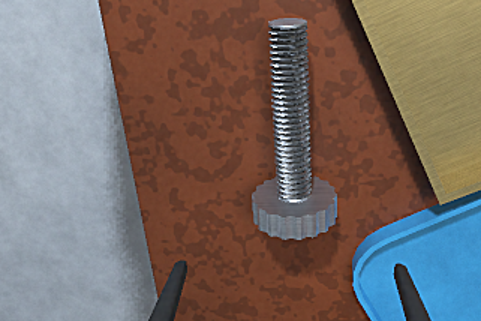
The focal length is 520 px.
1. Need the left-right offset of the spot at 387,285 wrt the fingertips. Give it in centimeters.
My estimate is 6.4 cm to the right.
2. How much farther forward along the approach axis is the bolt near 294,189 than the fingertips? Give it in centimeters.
Estimated 11.2 cm.
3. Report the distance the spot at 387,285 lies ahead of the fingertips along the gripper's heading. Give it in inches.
Around 5.4 in to go.
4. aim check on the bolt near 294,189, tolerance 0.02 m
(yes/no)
No.
